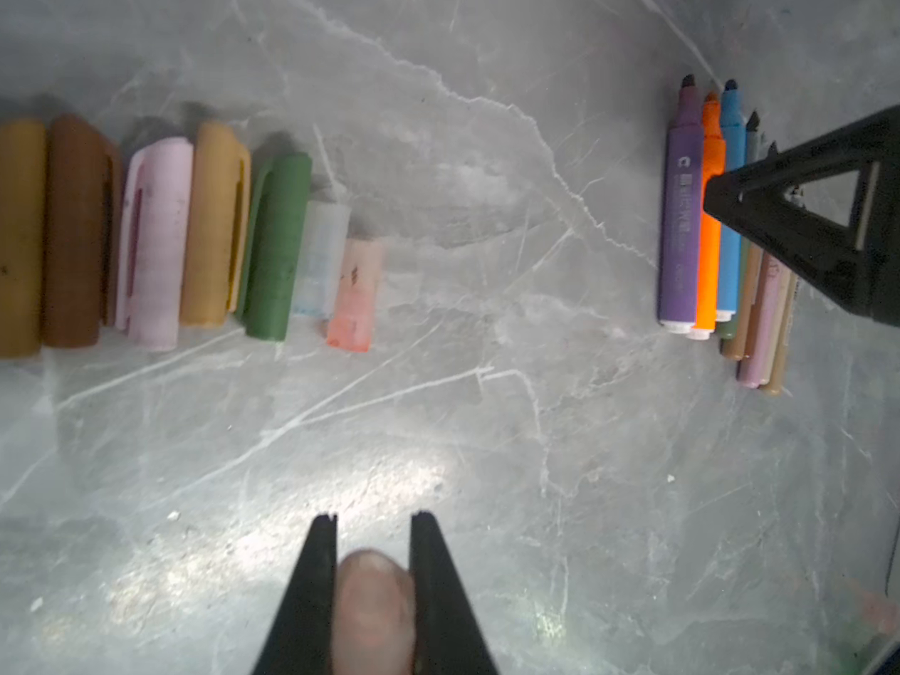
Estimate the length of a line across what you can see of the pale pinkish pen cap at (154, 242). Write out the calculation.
Real size ≈ 1.8 cm
Endpoints: (120, 239), (184, 245)
Size in the image = √((184 - 120)² + (245 - 239)²) = 64 px
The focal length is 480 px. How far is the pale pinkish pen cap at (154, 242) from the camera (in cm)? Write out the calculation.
Depth = focal length · real size / size in the image = 480 · 1.8 / 64 = 13.5 cm
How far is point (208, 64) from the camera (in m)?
0.151
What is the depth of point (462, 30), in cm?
19.2
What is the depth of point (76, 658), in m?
0.142
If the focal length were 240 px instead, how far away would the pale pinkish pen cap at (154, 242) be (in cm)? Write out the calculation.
Depth = focal length · real size / size in the image = 240 · 1.8 / 64 = 6.8 cm
